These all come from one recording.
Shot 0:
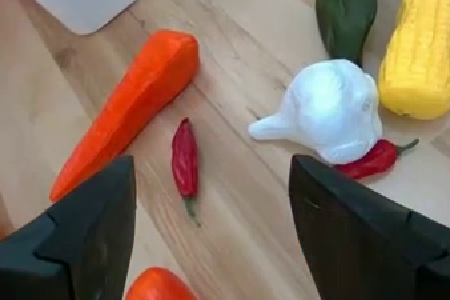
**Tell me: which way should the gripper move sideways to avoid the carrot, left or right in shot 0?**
Right.

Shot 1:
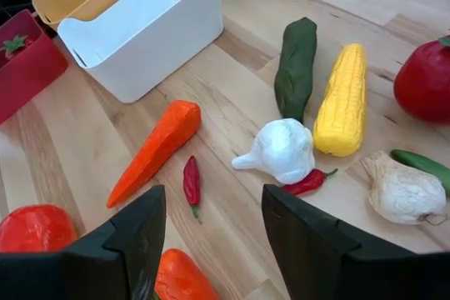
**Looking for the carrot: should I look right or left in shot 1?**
Left.

